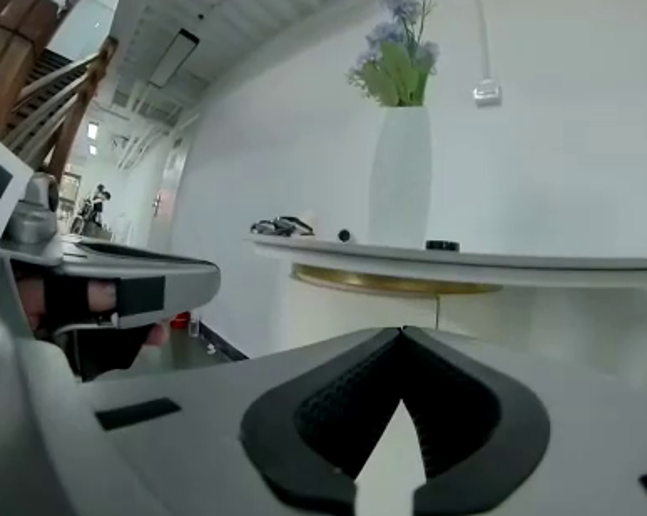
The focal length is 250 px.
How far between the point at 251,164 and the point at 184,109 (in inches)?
111.54

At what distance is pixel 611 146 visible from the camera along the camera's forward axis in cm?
36.2

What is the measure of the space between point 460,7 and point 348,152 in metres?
0.902

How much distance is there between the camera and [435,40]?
76.8 centimetres

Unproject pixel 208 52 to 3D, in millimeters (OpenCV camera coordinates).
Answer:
(-1423, -2095, 2222)

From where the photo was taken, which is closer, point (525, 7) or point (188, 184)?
point (525, 7)

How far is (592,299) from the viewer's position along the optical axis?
411mm

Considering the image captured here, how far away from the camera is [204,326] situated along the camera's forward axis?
1906 millimetres

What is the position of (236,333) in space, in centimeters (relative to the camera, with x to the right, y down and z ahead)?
(-53.2, 45.7, 159.7)

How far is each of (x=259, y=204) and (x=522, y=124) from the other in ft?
4.522

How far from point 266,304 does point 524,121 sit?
1.416 meters

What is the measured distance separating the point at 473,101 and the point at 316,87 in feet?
3.108

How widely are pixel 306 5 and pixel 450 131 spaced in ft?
5.988

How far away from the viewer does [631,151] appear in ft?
1.049

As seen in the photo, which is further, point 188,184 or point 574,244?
point 188,184

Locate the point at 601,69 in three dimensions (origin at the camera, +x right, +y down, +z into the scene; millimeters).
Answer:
(858, -583, 331)

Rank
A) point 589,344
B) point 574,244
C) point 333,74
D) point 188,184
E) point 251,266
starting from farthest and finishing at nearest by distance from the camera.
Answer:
point 188,184, point 251,266, point 333,74, point 574,244, point 589,344

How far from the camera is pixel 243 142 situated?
1.776m

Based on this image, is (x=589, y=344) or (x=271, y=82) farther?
(x=271, y=82)

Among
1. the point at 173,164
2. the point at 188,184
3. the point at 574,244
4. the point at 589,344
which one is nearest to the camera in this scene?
the point at 589,344

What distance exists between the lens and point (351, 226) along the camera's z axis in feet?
3.330

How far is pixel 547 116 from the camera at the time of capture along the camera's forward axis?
49.1 cm

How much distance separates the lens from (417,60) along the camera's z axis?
226 millimetres
